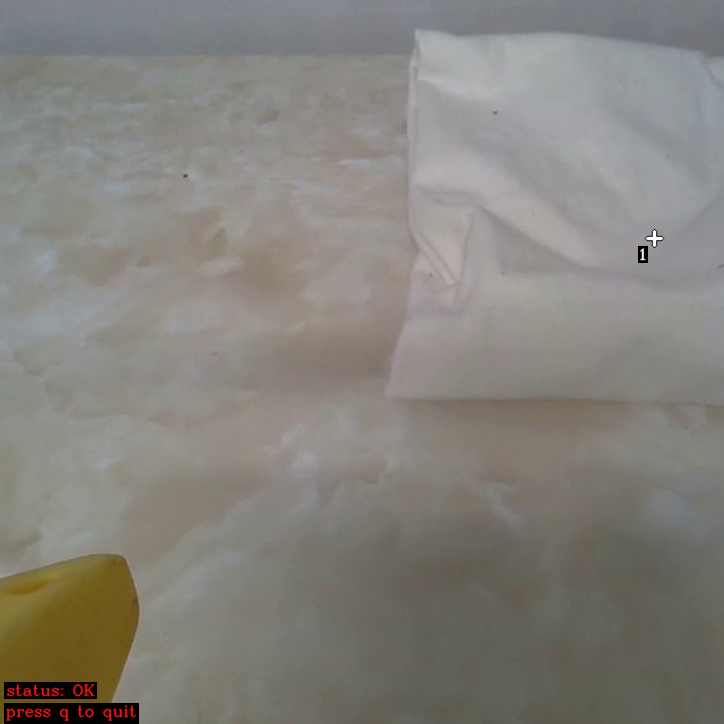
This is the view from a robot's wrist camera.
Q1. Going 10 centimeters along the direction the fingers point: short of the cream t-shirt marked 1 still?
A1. yes

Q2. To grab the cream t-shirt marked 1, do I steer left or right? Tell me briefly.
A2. From what I can see, right.

